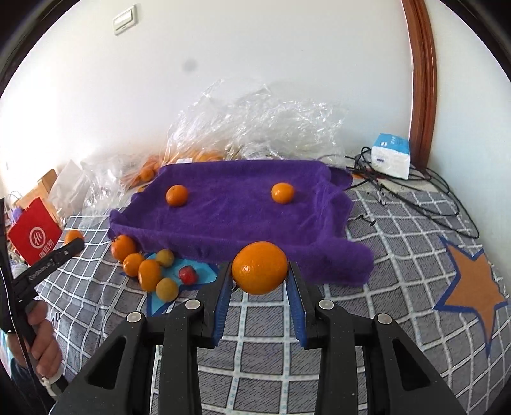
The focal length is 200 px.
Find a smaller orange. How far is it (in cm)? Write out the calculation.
Pixel: (176, 196)
Edges: (177, 184), (177, 206)
Size in the image = 206 - 184 = 22 px
Physical size: about 3.8 cm
Depth = focal length * physical size / size in the image = 200 * 3.8 / 22 = 34.5 cm
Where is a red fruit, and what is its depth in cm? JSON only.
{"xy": [188, 277], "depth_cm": 20.3}
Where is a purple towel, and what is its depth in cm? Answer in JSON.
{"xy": [229, 211], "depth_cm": 30.2}
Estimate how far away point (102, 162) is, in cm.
39.9
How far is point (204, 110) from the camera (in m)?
0.392
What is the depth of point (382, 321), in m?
0.061
